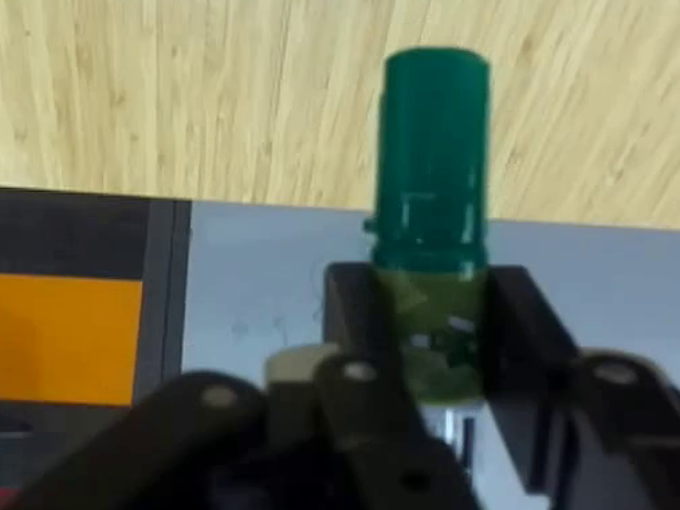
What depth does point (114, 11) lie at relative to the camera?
44.1 cm

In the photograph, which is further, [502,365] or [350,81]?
[350,81]

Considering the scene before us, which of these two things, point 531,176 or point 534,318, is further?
point 531,176

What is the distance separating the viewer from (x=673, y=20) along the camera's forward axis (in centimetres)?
45.9

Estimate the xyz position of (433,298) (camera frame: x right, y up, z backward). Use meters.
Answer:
(0.015, -0.007, -0.158)

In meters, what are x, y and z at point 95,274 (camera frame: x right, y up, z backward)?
(-0.528, -0.042, -2.095)

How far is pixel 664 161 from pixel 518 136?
0.082m

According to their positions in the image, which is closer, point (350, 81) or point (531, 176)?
point (350, 81)

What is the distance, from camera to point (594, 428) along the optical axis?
0.120 metres

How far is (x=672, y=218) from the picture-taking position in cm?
57.6

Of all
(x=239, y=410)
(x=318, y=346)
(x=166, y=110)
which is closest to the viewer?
(x=239, y=410)

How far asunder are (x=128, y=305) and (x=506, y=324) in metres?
2.100

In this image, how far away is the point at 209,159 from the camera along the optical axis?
521 millimetres

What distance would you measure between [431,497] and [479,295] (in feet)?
0.223

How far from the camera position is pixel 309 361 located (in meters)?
0.141

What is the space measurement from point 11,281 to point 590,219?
1.749 meters

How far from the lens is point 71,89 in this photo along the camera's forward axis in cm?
47.9

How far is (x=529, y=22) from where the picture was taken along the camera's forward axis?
45.6cm

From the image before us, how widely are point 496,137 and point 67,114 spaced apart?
0.222 meters

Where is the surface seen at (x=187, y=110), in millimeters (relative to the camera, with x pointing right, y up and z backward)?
(-78, 73, -493)

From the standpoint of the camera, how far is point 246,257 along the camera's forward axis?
2.417ft

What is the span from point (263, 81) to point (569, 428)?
369 millimetres

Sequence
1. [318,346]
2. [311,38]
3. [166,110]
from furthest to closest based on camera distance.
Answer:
[166,110] → [311,38] → [318,346]
